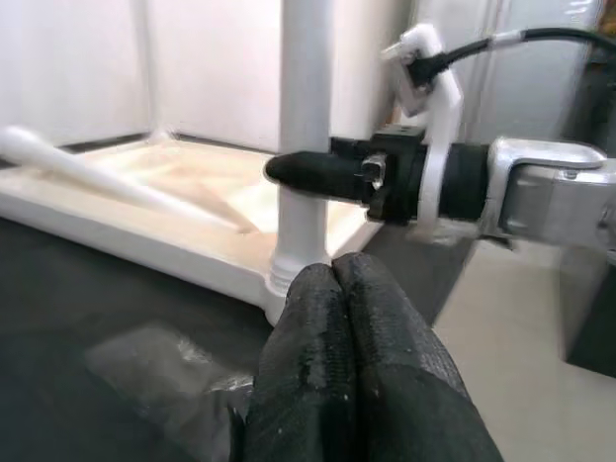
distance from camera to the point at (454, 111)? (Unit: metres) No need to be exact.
0.25 m
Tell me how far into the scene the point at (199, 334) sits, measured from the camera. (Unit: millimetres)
334 mm
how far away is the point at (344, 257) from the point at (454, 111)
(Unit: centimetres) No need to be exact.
19 cm
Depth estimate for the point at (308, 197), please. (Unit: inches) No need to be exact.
12 in
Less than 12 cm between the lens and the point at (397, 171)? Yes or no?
no
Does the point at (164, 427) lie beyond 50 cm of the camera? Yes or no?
no
